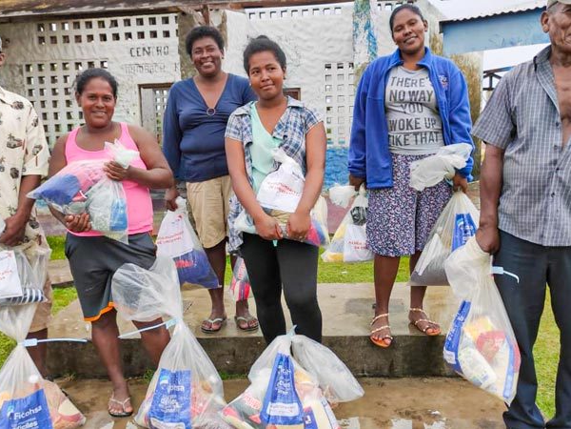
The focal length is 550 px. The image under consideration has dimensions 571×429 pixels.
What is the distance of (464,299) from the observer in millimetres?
2256

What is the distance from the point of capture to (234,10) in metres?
7.31

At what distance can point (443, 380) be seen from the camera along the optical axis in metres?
2.89

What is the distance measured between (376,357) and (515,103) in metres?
1.51

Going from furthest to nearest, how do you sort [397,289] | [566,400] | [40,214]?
1. [40,214]
2. [397,289]
3. [566,400]

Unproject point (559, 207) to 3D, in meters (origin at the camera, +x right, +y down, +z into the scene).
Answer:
(1.00, -0.03, 2.01)

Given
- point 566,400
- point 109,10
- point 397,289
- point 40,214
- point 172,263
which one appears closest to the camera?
point 566,400

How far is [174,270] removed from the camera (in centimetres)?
251

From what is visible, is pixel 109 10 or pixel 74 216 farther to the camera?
pixel 109 10

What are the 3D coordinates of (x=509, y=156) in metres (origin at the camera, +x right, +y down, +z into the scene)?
(0.86, -0.22, 2.12)

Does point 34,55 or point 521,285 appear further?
point 34,55

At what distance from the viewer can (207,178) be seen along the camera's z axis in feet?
9.73

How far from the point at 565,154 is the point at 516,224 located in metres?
0.31

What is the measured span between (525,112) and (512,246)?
0.51 m

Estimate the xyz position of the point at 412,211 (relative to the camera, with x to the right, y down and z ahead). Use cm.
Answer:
(62, -2, 271)

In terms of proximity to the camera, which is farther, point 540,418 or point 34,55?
point 34,55

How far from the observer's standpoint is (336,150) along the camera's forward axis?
9.59m

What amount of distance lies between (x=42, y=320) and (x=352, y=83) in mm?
7329

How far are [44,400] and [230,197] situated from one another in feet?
4.11

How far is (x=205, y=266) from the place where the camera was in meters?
2.95

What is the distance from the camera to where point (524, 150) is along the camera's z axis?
2.07m

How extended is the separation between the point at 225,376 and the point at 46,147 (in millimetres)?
1506

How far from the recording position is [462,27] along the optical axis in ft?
19.5
